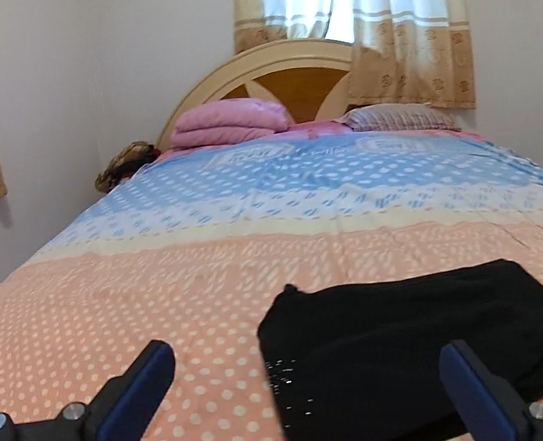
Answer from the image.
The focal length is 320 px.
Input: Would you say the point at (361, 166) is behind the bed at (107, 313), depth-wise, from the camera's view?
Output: yep
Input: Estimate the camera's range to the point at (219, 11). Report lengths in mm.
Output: 1710 millimeters
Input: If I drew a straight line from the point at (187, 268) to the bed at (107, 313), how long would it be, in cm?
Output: 14.6 centimeters
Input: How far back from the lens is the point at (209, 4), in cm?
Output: 169.4 centimeters
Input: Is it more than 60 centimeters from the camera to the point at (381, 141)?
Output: yep
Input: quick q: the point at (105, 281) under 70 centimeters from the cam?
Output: yep
